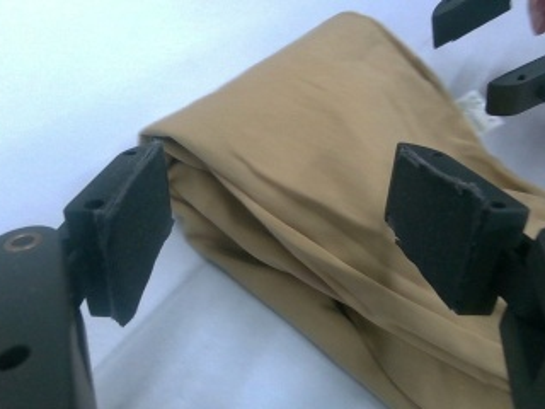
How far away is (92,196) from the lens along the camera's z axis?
0.248ft

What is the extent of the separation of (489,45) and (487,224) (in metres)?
0.285

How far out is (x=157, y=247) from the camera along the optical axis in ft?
0.329

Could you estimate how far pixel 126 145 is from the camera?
16.7 centimetres

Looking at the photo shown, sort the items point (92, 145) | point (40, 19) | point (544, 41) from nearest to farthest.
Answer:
point (92, 145), point (40, 19), point (544, 41)

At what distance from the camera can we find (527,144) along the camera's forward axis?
0.805ft

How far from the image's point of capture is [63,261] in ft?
0.215

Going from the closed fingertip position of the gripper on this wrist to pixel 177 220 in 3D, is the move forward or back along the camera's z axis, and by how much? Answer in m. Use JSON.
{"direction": "forward", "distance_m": 0.044}

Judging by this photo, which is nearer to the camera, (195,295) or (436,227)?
(436,227)

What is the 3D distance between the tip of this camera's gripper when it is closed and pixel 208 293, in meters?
0.058

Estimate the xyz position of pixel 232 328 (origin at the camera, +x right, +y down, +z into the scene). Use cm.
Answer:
(-1.5, 4.6, 13.8)

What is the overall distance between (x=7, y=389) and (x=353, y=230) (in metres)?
0.114

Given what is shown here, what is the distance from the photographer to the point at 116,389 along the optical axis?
11.9 centimetres

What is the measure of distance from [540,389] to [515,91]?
0.509ft

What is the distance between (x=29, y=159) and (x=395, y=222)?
147 millimetres

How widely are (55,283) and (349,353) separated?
4.25 inches

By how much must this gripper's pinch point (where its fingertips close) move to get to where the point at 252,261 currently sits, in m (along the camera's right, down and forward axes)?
(-0.007, 0.027, 0.039)

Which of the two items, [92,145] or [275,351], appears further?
[92,145]

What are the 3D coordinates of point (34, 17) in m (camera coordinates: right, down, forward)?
(-0.129, -0.101, 0.192)

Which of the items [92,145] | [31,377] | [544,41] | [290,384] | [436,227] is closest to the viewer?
[31,377]

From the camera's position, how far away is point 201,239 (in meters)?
0.147

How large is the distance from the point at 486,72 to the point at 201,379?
0.922 feet

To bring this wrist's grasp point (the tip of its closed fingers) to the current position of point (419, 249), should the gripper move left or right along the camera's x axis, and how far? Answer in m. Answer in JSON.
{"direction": "right", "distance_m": 0.039}

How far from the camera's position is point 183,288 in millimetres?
141

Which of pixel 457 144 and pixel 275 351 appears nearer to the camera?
pixel 275 351

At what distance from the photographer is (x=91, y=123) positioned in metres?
0.168

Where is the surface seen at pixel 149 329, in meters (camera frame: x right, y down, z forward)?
(-0.045, 0.045, 0.131)
